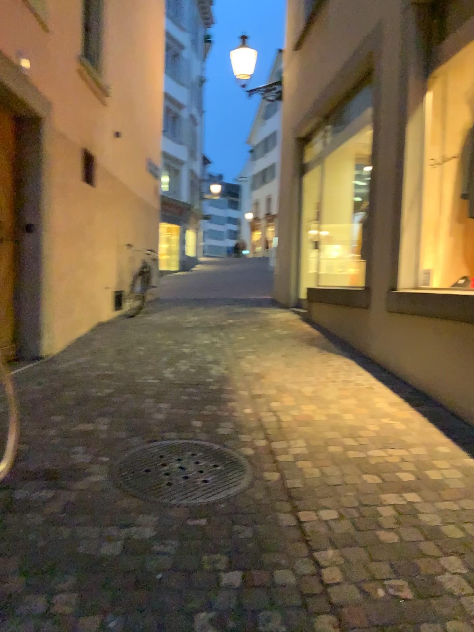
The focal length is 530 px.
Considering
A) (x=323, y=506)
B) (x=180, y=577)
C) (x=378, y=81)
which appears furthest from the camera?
(x=378, y=81)

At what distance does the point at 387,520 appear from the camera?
88.0 inches

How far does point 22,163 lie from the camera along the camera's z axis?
14.4 ft

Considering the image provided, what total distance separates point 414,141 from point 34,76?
3.18 meters

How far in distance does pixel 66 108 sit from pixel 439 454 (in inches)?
164

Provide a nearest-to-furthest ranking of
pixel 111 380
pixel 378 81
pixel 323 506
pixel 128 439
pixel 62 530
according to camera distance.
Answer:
pixel 62 530 < pixel 323 506 < pixel 128 439 < pixel 111 380 < pixel 378 81

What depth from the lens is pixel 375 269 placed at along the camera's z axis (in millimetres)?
4543

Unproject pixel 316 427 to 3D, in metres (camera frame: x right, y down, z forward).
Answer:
(0.50, 0.74, 3.31)

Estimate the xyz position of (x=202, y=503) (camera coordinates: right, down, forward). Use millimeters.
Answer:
(-150, 867, 2350)

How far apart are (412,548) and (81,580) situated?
1232 millimetres

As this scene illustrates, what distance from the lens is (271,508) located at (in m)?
2.34

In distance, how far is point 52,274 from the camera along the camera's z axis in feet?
15.2

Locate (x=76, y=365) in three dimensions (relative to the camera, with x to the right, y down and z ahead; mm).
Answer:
(-1315, 464, 4348)

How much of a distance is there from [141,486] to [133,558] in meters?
0.57

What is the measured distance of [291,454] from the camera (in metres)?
2.92

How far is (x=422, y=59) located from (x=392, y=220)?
133 centimetres

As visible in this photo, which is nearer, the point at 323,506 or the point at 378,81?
the point at 323,506

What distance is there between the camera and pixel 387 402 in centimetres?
372

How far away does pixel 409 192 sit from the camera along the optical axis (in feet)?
14.5

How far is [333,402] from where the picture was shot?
12.3ft

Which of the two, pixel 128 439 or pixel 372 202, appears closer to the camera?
pixel 128 439

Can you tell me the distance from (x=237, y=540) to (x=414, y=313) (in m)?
2.42

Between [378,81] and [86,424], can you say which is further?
[378,81]
